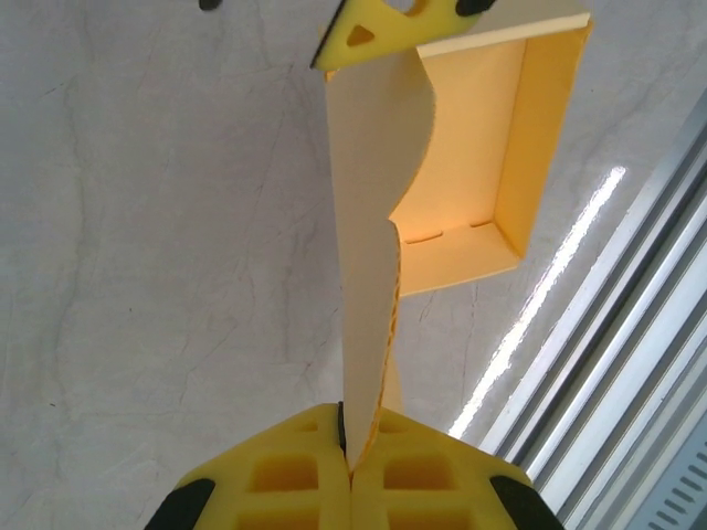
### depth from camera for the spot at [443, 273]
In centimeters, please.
Estimated at 28.2 centimeters.

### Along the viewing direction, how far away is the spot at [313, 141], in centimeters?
It's about 34.1 centimeters away.

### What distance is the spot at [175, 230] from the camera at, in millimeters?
About 353 millimeters from the camera.

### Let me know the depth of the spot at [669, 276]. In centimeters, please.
The spot at [669, 276] sits about 32.6 centimeters away.

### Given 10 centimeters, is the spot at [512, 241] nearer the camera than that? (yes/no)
no

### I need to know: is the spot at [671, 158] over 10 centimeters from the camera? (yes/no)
yes

